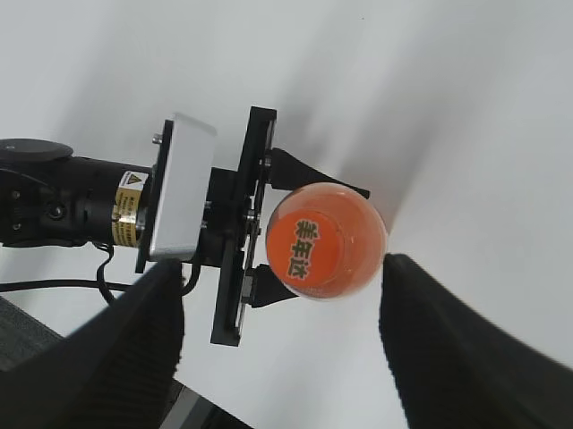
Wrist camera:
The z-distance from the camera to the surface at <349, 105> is 402 millimetres.
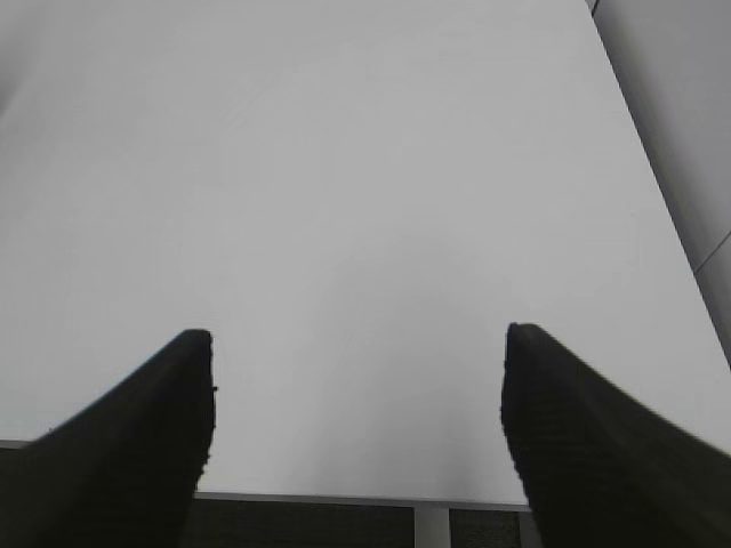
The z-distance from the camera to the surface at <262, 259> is 433 millimetres.
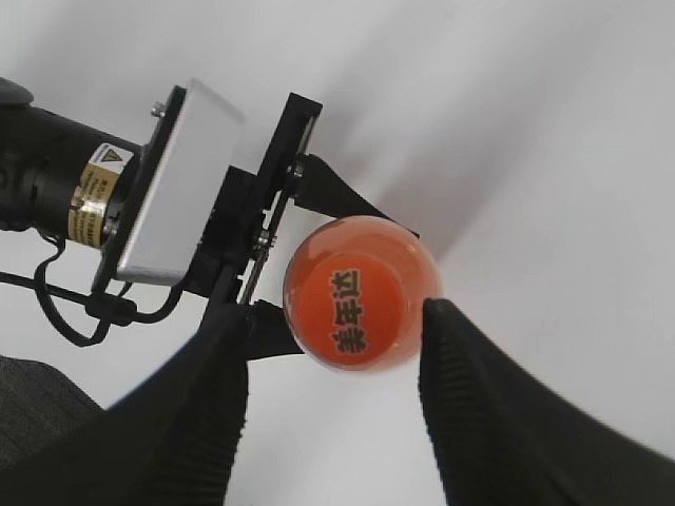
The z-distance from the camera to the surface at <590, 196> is 353 millimetres.
